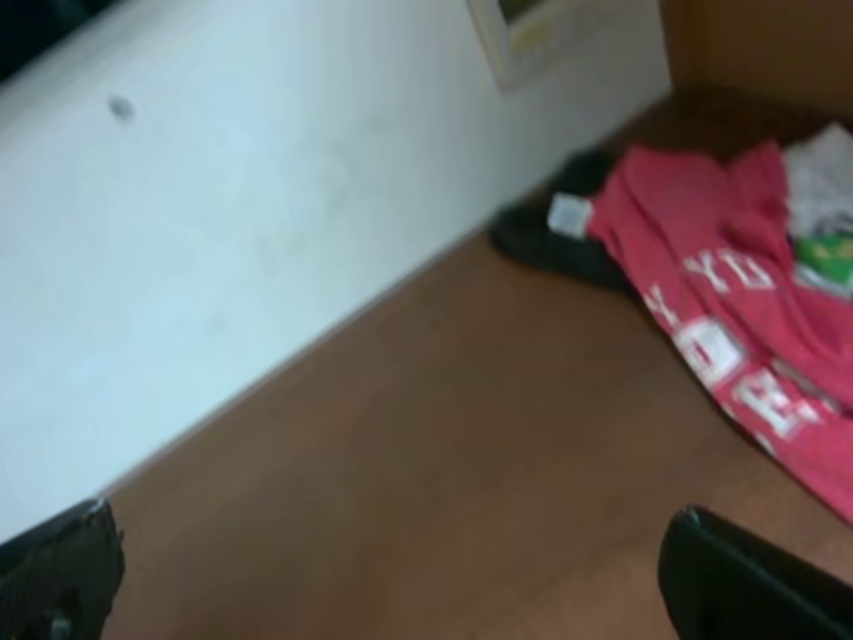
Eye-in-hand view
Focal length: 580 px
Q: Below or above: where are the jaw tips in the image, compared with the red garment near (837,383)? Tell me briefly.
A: The jaw tips appear below the red garment near (837,383) in the image.
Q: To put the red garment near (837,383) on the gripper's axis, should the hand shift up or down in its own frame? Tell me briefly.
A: You'd move down.
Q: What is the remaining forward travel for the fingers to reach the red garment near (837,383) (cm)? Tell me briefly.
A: Around 25.8cm forward.
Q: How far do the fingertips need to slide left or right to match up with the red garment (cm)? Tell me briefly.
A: I'd say 29.3cm to the right.
